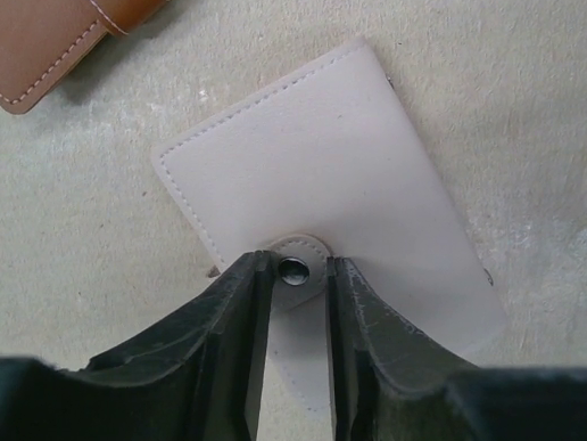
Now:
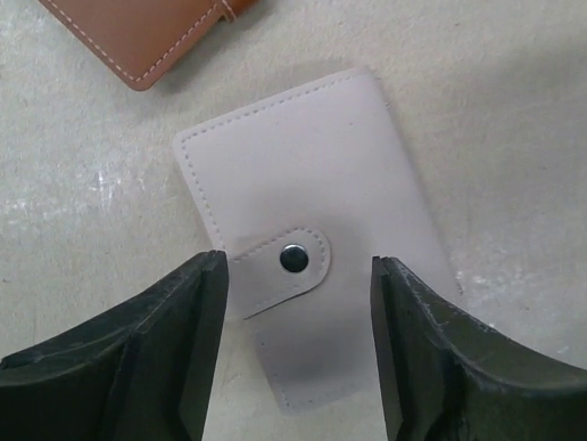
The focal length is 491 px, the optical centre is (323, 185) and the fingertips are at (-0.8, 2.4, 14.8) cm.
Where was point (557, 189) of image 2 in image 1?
[502, 240]
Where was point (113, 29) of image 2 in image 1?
out of view
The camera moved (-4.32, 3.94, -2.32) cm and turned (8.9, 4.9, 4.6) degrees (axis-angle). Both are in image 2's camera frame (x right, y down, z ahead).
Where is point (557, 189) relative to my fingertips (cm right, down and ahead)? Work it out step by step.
In image 1: (502, 240)
Lens distortion: small
Without the rotation = (502, 240) rotated by (-8.9, -4.9, -4.6) degrees = (467, 303)
Parallax in y = 303 - 189 = 114 px
Pixels from centre = 303 - 185 = 118 px
Depth = (focal length · move down - pixels from centre · move ahead) / parallax = (491 · 3.94 - 118 · (-2.32)) / 114 = (1934.54 - (-273.76)) / 114 = 2208.3 / 114 = 19.4 cm
Right of the camera = (x - centre x) · depth / focal length = (557 - 323) · 19.4 / 491 = 9.2 cm
Down from the camera = (y - centre y) · depth / focal length = (189 - 185) · 19.4 / 491 = 0.2 cm
Offset = (right, down, depth) - fingertips = (9.2, 0.2, 19.4) - (-0.8, 2.4, 14.8) = (10.0, -2.2, 4.6) cm
Is that point where the fingertips would close? no
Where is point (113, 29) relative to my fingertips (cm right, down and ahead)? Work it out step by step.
In image 1: out of view, so can't triangulate
Depth by eye ≈ 15.6 cm
Right of the camera = (x - centre x) · depth / focal length = (113 - 323) · 15.6 / 491 = -6.7 cm
Down from the camera = (y - centre y) · depth / focal length = (29 - 185) · 15.6 / 491 = -5.0 cm
Offset = (right, down, depth) - fingertips = (-6.7, -5.0, 15.6) - (-0.8, 2.4, 14.8) = (-5.9, -7.4, 0.8) cm
Is that point where the fingertips would close? no
